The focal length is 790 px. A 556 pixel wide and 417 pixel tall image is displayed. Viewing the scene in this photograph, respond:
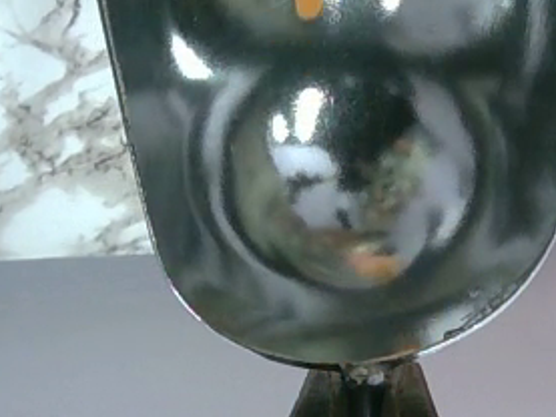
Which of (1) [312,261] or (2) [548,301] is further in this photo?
(2) [548,301]

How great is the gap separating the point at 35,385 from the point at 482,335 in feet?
1.179

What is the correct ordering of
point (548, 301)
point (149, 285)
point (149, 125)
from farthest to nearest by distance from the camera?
point (548, 301)
point (149, 285)
point (149, 125)

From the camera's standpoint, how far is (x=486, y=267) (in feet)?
0.384

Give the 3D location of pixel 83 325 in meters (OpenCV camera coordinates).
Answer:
(-0.129, 0.080, 0.554)

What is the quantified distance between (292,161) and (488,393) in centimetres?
58.6

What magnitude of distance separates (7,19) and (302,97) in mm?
186

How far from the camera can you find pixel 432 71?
0.109 meters

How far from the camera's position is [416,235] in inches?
4.60

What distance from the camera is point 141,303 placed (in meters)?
0.575

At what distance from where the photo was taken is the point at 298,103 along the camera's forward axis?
112 mm

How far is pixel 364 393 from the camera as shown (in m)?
0.117

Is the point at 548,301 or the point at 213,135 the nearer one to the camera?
the point at 213,135

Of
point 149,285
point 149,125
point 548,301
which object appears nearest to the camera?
point 149,125

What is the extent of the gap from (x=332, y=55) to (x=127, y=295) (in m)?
0.483

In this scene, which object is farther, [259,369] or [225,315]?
[259,369]

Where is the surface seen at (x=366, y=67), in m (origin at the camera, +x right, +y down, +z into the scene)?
(0.012, -0.019, 0.110)

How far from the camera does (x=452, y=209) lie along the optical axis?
116 millimetres

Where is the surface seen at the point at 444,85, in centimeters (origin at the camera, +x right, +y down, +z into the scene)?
(2.3, -1.7, 11.0)

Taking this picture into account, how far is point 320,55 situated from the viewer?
0.110m

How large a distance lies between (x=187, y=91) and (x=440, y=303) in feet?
0.158

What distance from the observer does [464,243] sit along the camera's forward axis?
0.385 ft
